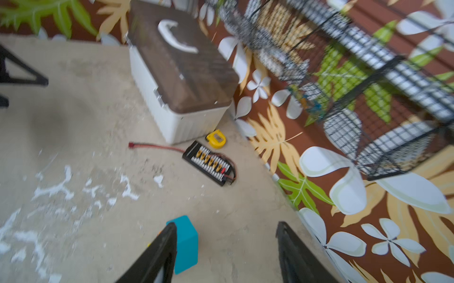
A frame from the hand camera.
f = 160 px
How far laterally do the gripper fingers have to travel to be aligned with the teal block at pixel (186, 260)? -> Left: 47 mm.
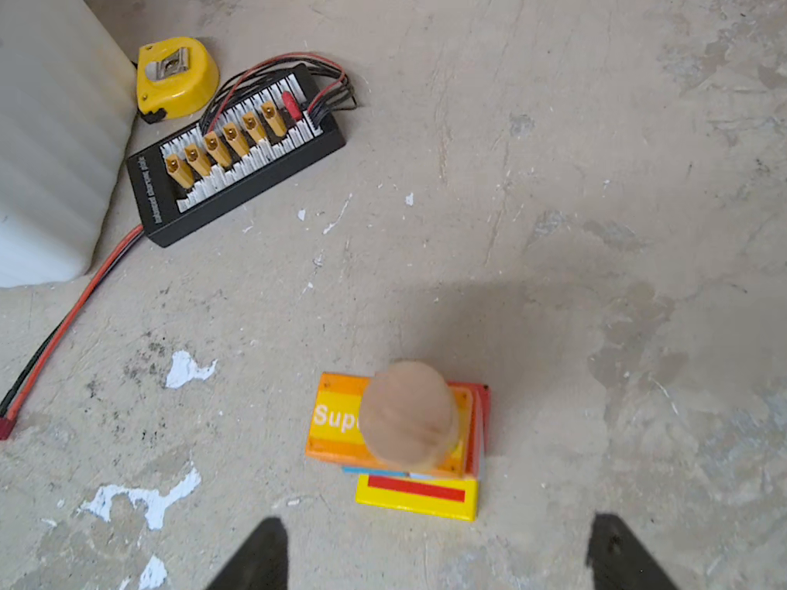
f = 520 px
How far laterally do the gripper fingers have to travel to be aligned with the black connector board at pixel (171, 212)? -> Left: 166 mm.
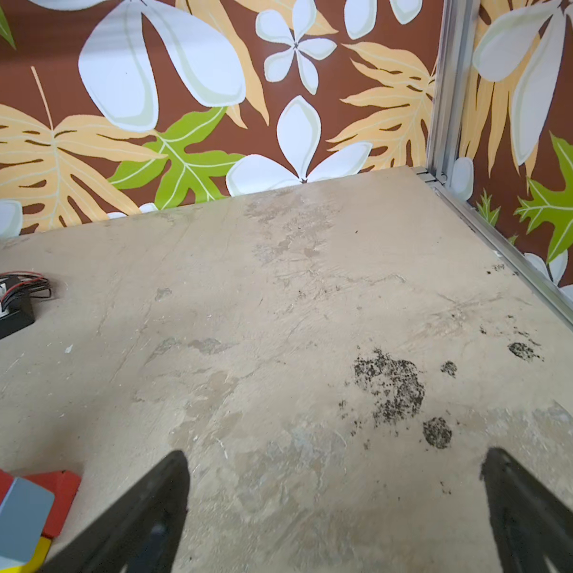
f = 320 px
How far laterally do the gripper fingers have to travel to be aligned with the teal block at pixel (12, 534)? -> Left: 151 mm.
